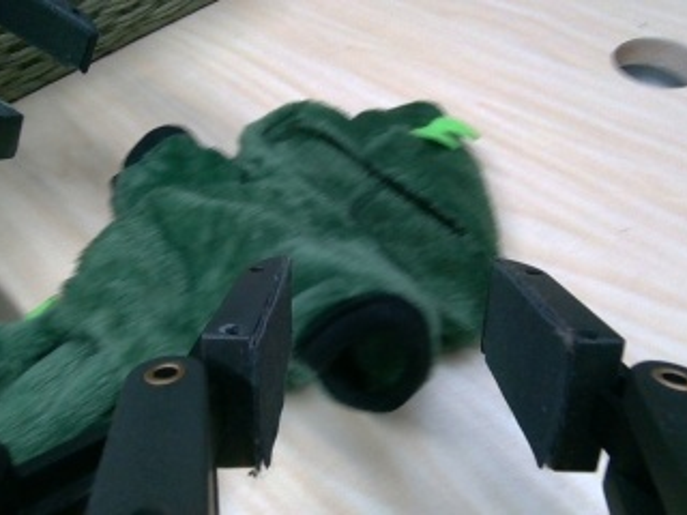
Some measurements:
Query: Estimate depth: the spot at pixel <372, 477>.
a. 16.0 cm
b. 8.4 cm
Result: a. 16.0 cm
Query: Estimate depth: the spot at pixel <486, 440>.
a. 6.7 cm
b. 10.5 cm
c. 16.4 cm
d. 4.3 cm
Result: c. 16.4 cm
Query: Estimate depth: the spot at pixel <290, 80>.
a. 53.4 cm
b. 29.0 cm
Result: b. 29.0 cm
